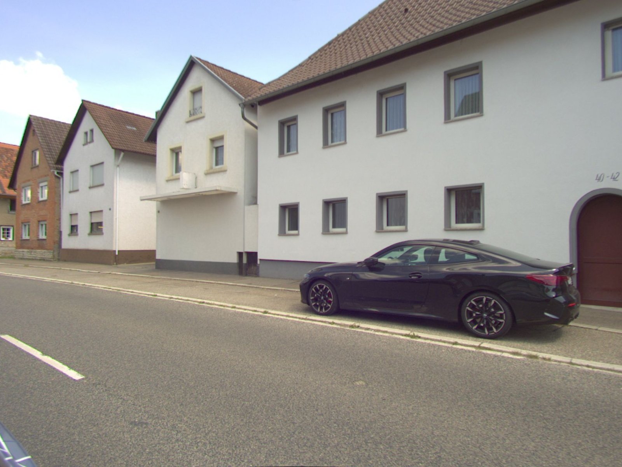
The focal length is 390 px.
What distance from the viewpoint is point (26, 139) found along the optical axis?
29534mm

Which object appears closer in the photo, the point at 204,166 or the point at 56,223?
the point at 204,166

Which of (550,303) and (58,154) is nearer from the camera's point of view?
(550,303)

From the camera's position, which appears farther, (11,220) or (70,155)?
(11,220)

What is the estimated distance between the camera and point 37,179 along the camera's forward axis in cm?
2806

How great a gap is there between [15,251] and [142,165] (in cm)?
1715

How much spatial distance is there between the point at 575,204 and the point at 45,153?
31.0m

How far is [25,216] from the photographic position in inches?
1160

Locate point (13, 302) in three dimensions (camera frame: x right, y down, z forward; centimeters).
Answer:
(-747, 168, 953)

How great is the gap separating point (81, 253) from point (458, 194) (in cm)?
2243

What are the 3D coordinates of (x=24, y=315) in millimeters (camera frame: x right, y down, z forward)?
(-5805, 1622, 7694)

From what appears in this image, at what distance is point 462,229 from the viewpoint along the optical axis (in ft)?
30.3

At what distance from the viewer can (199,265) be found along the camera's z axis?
617 inches

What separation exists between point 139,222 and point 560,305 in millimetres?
21480

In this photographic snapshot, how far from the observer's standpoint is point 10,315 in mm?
7774

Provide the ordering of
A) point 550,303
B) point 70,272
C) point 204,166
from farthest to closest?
1. point 70,272
2. point 204,166
3. point 550,303

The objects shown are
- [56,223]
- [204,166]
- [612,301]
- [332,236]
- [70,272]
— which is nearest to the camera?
[612,301]

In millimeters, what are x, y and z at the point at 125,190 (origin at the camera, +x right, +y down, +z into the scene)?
(-10419, -2350, 21465)

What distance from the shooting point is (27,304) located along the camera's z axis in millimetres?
9094

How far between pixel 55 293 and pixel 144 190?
12.1 meters

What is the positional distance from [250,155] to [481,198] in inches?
335

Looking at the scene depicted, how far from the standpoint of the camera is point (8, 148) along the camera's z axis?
1606 inches

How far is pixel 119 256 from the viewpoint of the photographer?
21.2 m
